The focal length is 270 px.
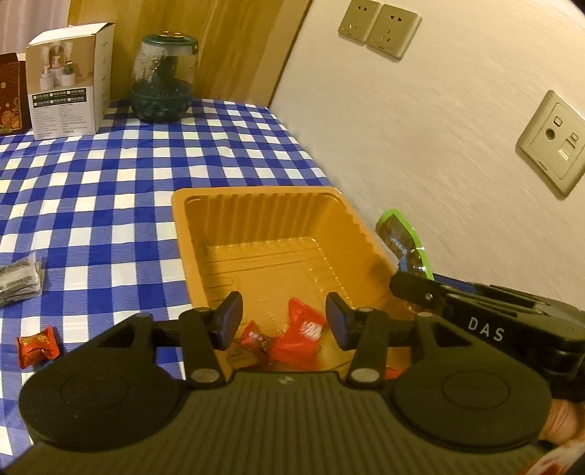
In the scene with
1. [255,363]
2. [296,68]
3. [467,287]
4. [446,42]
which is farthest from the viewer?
[296,68]

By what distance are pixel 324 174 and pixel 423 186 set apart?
0.214m

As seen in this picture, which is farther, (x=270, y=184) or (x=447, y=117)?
(x=270, y=184)

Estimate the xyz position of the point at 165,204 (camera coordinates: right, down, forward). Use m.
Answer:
(-0.154, -0.035, 0.328)

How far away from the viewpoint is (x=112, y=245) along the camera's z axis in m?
0.261

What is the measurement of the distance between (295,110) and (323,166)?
168mm

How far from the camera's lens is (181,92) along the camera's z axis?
1.421 ft

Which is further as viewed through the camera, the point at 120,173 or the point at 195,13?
the point at 195,13

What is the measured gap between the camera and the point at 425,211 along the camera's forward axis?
1.109ft

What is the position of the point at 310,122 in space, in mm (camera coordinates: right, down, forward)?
(55, -223, 531)

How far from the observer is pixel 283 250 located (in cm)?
34.1

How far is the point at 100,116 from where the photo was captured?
0.388 m

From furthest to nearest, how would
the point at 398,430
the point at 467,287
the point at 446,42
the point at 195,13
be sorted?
1. the point at 195,13
2. the point at 446,42
3. the point at 467,287
4. the point at 398,430

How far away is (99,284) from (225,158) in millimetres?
291

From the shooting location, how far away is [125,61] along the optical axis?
40.7 cm

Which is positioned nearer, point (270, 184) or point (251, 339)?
point (251, 339)

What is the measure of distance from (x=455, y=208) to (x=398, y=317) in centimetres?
15.8

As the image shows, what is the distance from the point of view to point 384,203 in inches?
15.74

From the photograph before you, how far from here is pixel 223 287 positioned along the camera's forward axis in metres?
0.277

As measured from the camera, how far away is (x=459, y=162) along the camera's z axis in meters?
0.285

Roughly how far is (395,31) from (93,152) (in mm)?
512

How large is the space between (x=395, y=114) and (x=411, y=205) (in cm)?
13.7

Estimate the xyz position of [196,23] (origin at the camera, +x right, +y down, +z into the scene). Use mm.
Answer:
(-179, -423, 417)
